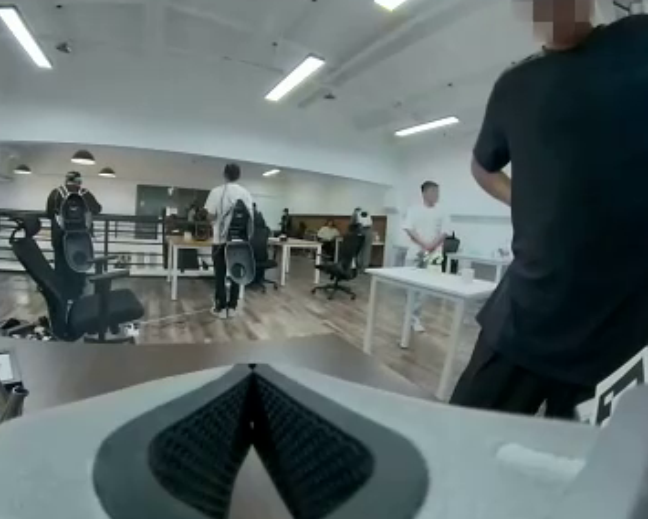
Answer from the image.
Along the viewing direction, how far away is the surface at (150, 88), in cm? 330.3 cm
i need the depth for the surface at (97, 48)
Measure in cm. 254.5 cm
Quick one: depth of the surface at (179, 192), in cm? 504.7 cm
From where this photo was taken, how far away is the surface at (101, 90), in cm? 285.8 cm
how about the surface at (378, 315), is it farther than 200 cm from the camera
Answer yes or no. yes
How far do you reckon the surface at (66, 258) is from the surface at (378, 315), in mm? 3711 mm
